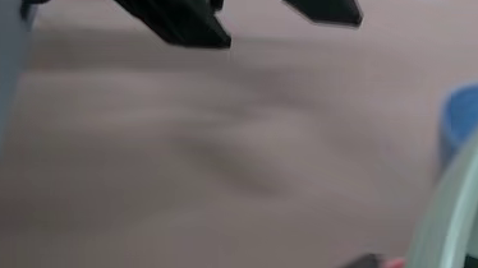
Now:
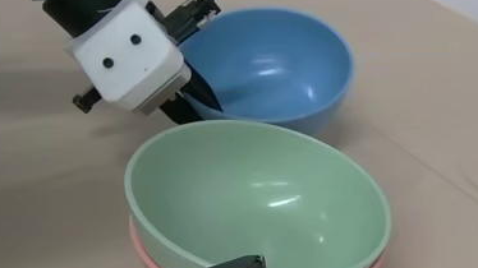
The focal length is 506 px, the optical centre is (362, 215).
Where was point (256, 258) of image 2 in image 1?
on the gripper
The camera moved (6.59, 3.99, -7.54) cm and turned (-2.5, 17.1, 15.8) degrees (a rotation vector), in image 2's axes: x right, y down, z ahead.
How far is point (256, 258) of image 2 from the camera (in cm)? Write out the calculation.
Match in image 1: it moves with the camera, so can't triangulate
Depth by eye ≈ 9.8 cm
